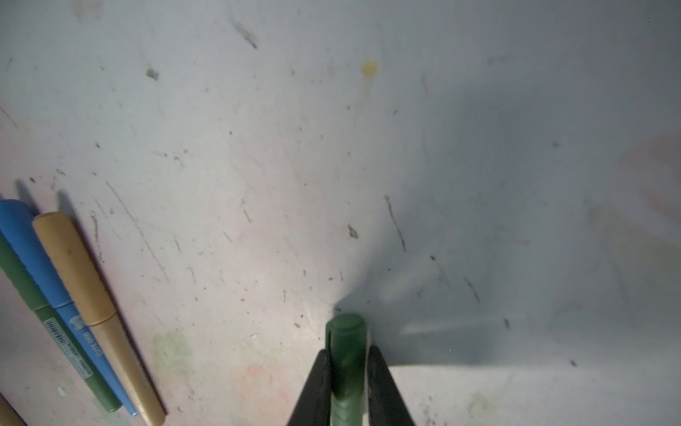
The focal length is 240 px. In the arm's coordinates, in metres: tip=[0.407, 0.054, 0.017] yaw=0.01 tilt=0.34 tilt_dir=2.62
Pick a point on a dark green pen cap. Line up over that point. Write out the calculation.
Dark green pen cap: at (346, 341)
Going straight down, the gripper lands at: (345, 357)
Gap right in the picture ≈ 0.003 m
Gap up in the picture ≈ 0.013 m
Picture right, in the arm's axes = (cos(yaw), sin(yaw)) = (cos(0.01), sin(0.01)) = (1.000, 0.010)
Picture up, in the arm's axes = (-sin(yaw), cos(yaw)) = (-0.010, 1.000)
Move = gap right * picture right + gap up * picture up = 0.003 * (1.000, 0.010) + 0.013 * (-0.010, 1.000) = (0.003, 0.013) m
New position = tip + move = (0.407, 0.054) + (0.003, 0.013) = (0.410, 0.067) m
Distance to move = sqrt(0.003^2 + 0.013^2) = 0.013 m
Lined up already (within 0.02 m)? 0.013 < 0.02, so yes
